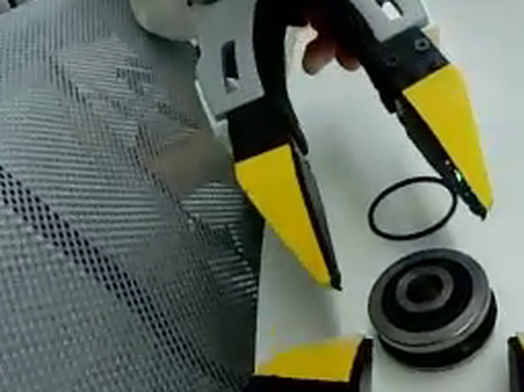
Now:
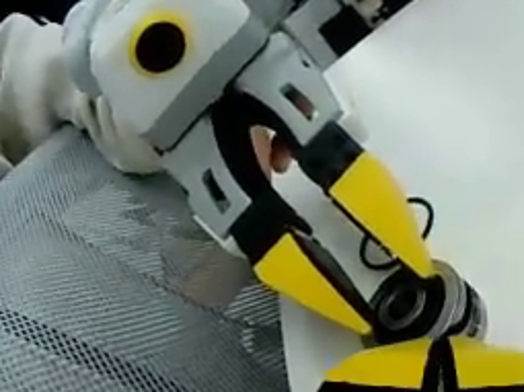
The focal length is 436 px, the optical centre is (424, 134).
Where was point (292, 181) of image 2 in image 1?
[308, 108]
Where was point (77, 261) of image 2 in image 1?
[72, 121]
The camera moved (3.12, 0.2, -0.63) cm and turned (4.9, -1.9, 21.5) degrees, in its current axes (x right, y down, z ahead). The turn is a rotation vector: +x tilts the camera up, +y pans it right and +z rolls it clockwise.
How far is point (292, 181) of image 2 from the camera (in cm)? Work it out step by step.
Match in image 1: (308, 108)
Lens distortion: small
Corrected for the turn = (308, 108) rotated by (-4.9, 1.9, -21.5) degrees = (328, 186)
Parallax in x = 328 − 292 = 36 px
Pixels from centre = 328 − 424 = -96 px
Depth = (focal length × move right − pixels from centre × move ahead) / parallax = (436 × 3.12 − (-96) × (-0.63)) / 36 = (1360.32 − 60.48) / 36 = 1299.84 / 36 = 36.1 cm
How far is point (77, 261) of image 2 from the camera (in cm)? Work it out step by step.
Match in image 1: (72, 121)
Lens distortion: too large to triangulate
Depth ≈ 17.3 cm
